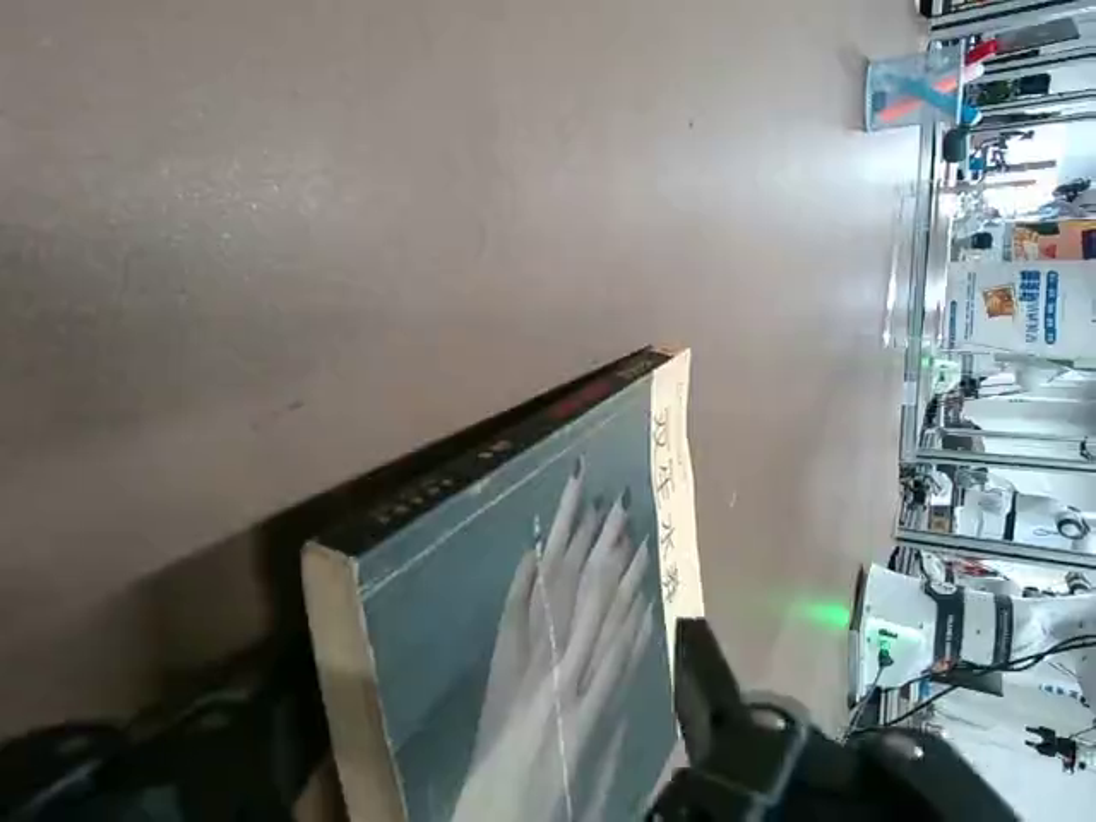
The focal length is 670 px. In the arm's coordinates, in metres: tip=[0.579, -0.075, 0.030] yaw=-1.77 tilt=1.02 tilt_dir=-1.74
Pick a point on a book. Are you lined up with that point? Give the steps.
Book: pixel (497, 603)
Where the gripper would land, going straight down: (502, 632)
Gap right in the picture ≈ -0.002 m
Gap up in the picture ≈ 0.008 m
Picture right, in the arm's axes = (cos(yaw), sin(yaw)) = (cos(-1.77), sin(-1.77)) = (-0.198, -0.980)
Picture up, in the arm's axes = (-sin(yaw), cos(yaw)) = (0.980, -0.198)
Move = gap right × picture right + gap up × picture up = -0.002 × (-0.198, -0.980) + 0.008 × (0.980, -0.198) = (0.008, 0.000) m
Goal = tip + move = (0.579, -0.075) + (0.008, 0.000) = (0.587, -0.075) m
Length of the move = √(0.008² + 0.000²) = 0.008 m
Lined up (within 0.02 m)? 0.008 < 0.02, so yes
